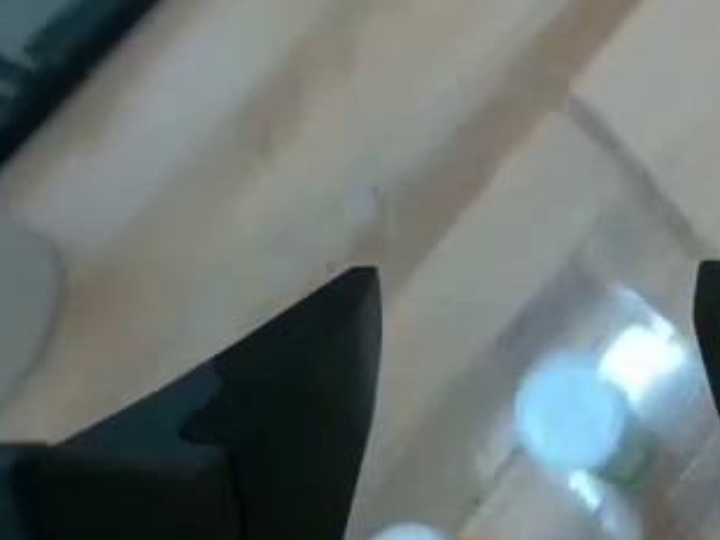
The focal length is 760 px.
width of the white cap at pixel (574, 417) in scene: 2.7cm
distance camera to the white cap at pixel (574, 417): 17.6cm
